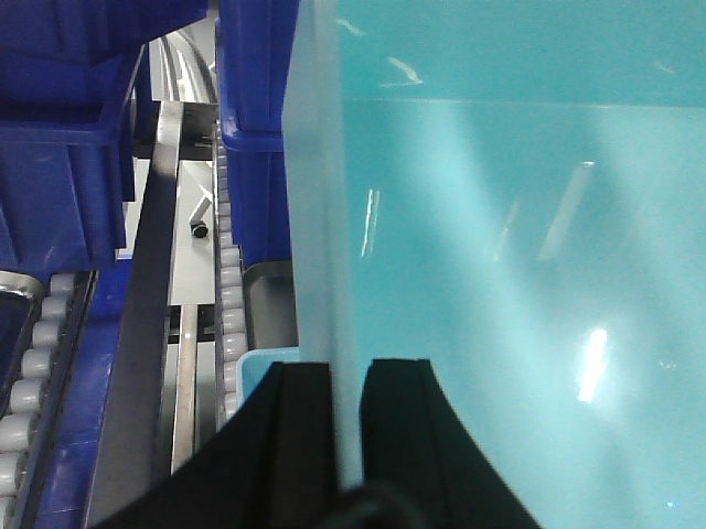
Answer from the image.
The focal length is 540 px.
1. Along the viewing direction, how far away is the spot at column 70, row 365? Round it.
Roughly 51cm
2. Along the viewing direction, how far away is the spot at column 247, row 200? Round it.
Roughly 57cm
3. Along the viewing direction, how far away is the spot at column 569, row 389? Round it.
Roughly 21cm
